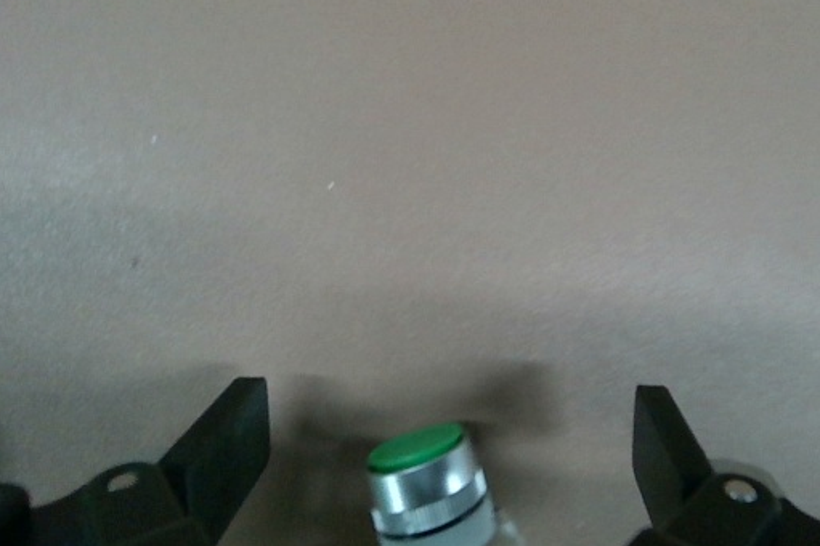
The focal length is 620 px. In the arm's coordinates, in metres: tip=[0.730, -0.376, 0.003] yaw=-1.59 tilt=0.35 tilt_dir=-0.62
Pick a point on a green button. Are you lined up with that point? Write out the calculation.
Green button: at (416, 448)
Where the gripper would land: (452, 422)
Error right in the image: about -0.011 m
Error up in the image: about -0.002 m
Image right, in the arm's axes = (cos(yaw), sin(yaw)) = (cos(-1.59), sin(-1.59)) = (-0.019, -1.000)
Image up, in the arm's axes = (-sin(yaw), cos(yaw)) = (1.000, -0.019)
Move = error right * image right + error up * image up = -0.011 * (-0.019, -1.000) + (-0.002) * (1.000, -0.019) = (-0.002, 0.011) m
New position = tip + move = (0.730, -0.376) + (-0.002, 0.011) = (0.728, -0.365) m
Length of the move = sqrt((-0.002)^2 + 0.011^2) = 0.011 m
Lined up (within 0.02 m)? 0.011 < 0.02, so yes
